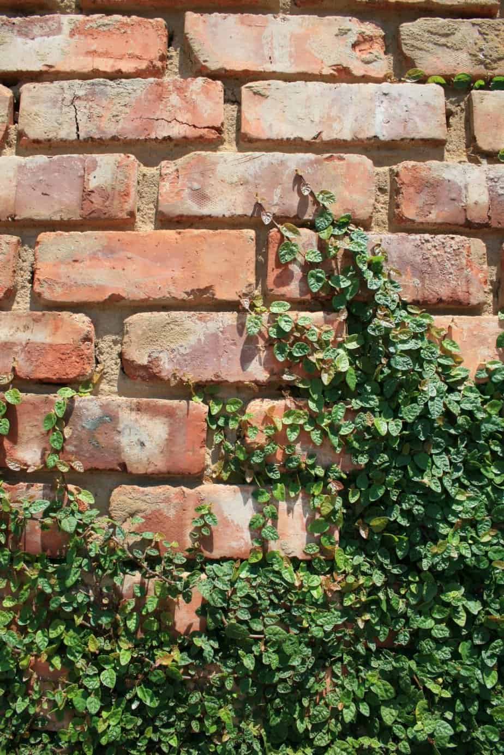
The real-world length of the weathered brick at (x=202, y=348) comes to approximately 221 mm.
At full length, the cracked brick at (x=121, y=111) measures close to 212 mm.
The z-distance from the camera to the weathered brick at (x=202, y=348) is 970 mm.
